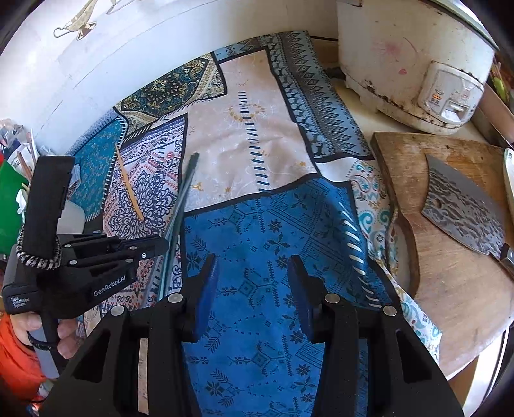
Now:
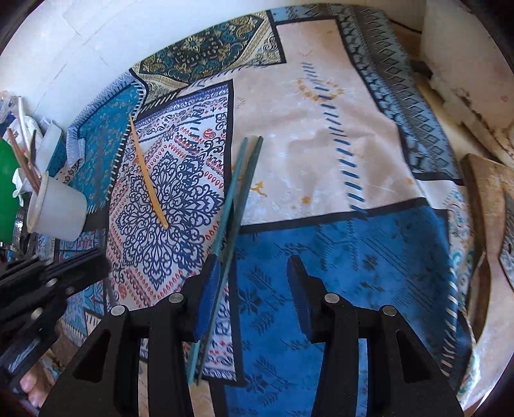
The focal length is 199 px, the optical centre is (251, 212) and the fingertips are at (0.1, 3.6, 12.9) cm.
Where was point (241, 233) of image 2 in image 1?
[187, 216]
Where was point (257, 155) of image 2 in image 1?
[194, 166]
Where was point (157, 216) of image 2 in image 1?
[137, 214]
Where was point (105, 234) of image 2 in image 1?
[100, 233]
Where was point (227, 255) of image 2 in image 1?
[177, 230]
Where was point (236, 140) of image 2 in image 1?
[187, 157]
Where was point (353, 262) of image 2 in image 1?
[261, 226]
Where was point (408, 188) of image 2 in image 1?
[300, 169]
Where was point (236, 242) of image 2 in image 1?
[184, 222]
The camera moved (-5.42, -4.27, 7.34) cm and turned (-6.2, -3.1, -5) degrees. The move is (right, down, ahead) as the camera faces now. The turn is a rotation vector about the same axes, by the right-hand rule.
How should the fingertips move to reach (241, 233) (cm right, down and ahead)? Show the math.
Match in image 1: (187, 216)
Lens distortion: small
Without the rotation = (187, 216) rotated by (6.2, 3.1, 5) degrees = (199, 189)
Shift in y = 189 - 233 = -44 px
Pixels from centre = 189 - 212 = -23 px
Depth = (focal length * move down - pixels from centre * move ahead) / shift = (199 * (-4.27) - (-23) * 7.34) / (-44) = (-849.73 - (-168.82)) / (-44) = -680.91 / (-44) = 15.5 cm
Right of the camera = (x - centre x) * depth / focal length = (241 - 251) * 15.5 / 199 = -0.8 cm
Down from the camera = (y - centre y) * depth / focal length = (233 - 212) * 15.5 / 199 = 1.6 cm
From the fingertips = (right, down, depth) - fingertips = (-0.8, 1.6, 15.5) - (0.1, 3.6, 12.9) = (-0.9, -2.0, 2.6) cm
Between the fingers? no
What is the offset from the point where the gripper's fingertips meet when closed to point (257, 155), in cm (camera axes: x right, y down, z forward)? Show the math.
Match in image 1: (194, 166)
Lens distortion: small
Without the rotation = (194, 166) rotated by (6.2, 3.1, 5) degrees = (209, 139)
Shift in x = 209 - 257 = -48 px
Pixels from centre = 209 - 251 = -42 px
Depth = (focal length * move right - pixels from centre * move ahead) / shift = (199 * (-5.42) - (-42) * 7.34) / (-48) = (-1078.58 - (-308.28)) / (-48) = -770.3 / (-48) = 16.0 cm
Right of the camera ≈ 0.5 cm
Down from the camera ≈ -4.8 cm
From the fingertips = (right, down, depth) - fingertips = (0.5, -4.8, 16.0) - (0.1, 3.6, 12.9) = (0.4, -8.4, 3.1) cm
Between the fingers? no
